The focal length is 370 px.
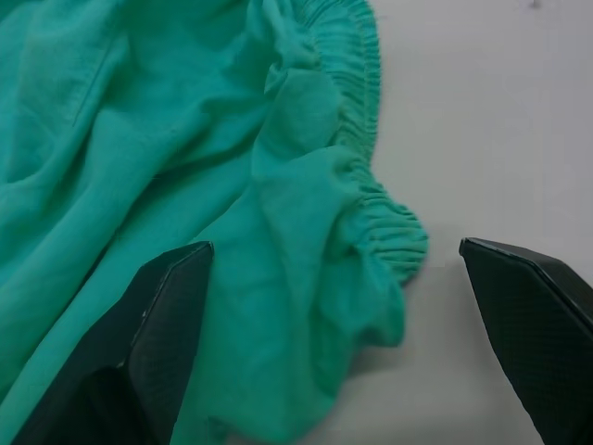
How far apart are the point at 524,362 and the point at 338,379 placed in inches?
1.55

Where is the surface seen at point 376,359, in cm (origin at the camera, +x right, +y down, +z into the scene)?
(2.0, 3.4, 9.0)

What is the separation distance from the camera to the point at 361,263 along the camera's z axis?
88 millimetres

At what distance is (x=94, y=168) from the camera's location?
4.19 inches

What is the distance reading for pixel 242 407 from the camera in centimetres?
8.5

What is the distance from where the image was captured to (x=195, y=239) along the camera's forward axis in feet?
0.341

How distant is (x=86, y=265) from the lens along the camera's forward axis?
0.332 ft

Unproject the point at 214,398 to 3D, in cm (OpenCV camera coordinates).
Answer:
(-2.0, 4.3, 8.8)

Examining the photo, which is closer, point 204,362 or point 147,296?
point 147,296

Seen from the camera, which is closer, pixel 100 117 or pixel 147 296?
pixel 147 296

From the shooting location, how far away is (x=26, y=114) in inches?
4.47

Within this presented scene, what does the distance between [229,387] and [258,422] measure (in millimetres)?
11

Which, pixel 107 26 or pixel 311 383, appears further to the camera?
pixel 107 26

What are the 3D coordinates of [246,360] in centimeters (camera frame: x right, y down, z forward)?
(-1.2, 3.4, 8.9)

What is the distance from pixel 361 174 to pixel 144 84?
78 millimetres

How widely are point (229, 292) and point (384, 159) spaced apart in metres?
0.062

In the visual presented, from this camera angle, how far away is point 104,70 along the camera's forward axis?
0.380 ft

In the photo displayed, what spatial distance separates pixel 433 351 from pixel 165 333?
6.3 centimetres

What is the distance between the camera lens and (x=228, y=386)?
8.8cm

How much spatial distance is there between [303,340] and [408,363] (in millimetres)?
28

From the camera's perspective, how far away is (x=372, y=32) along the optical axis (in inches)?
5.00
